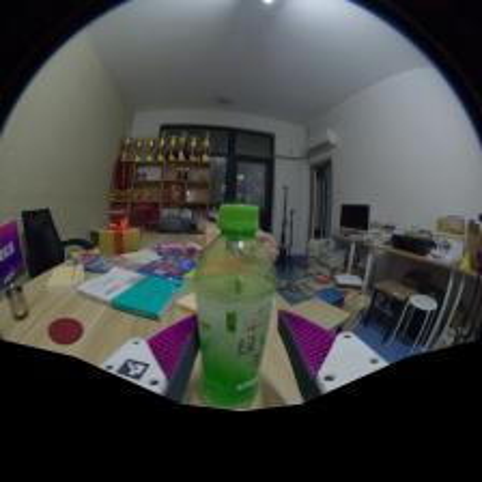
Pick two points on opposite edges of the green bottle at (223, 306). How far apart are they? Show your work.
Physical size ≈ 4.5 cm
Endpoints: (196, 306), (272, 306)
Size in pixels = 272 − 196 = 76 px
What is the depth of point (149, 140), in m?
2.703
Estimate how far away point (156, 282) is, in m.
0.442
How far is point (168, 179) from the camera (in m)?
2.892
